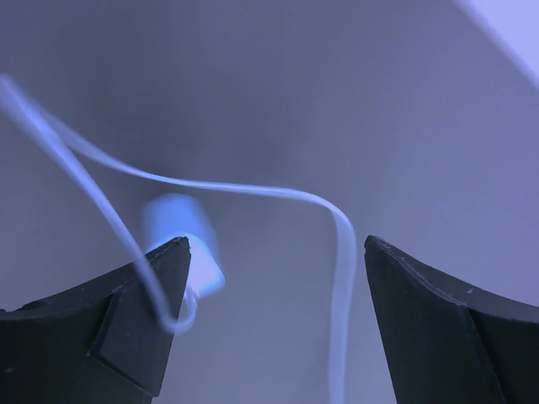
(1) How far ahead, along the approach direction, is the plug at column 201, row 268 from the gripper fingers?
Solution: 1.2 inches.
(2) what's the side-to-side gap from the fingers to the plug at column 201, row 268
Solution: Left: 2.0 inches.
